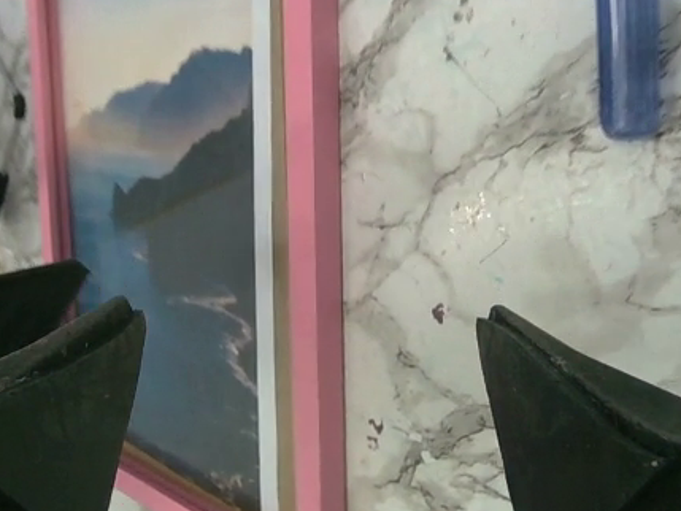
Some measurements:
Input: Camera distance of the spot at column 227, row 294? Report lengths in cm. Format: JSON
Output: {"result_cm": 40.9}
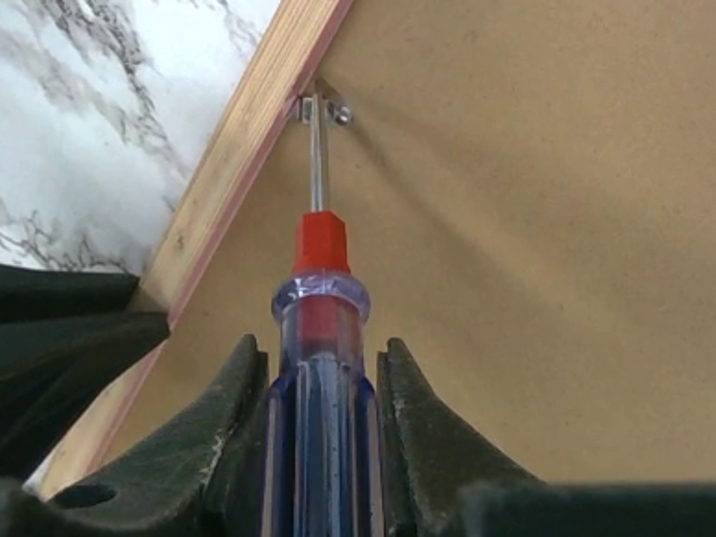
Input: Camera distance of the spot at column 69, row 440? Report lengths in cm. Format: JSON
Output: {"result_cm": 28.7}
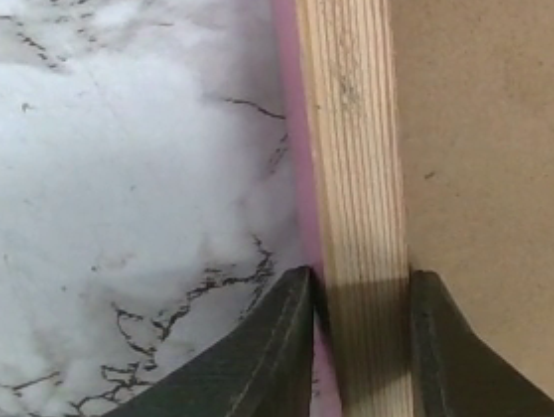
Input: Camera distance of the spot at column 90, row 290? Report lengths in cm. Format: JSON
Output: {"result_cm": 14.8}
